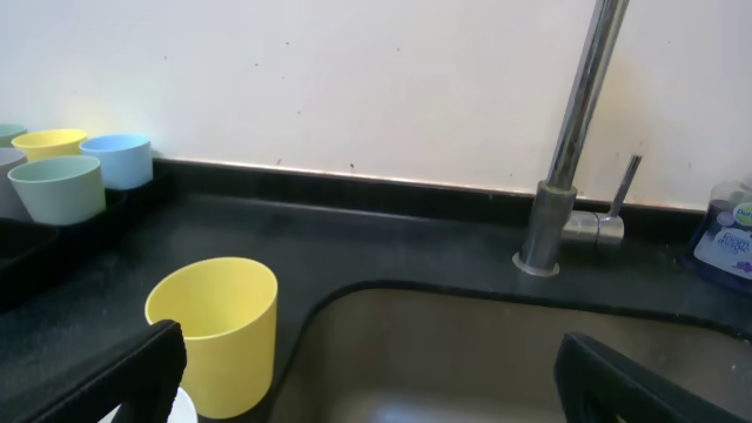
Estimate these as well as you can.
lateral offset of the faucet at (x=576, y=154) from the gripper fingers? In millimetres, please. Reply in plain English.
Lining my fingers up with the faucet at (x=576, y=154) takes a sideways move of 183 mm to the right.

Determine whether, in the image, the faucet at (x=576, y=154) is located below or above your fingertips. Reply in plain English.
The faucet at (x=576, y=154) appears above the fingertips in the image.

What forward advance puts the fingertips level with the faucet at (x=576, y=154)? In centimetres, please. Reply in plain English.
In the gripper's forward direction, the gap from the tips to the faucet at (x=576, y=154) measures 27.4 cm.

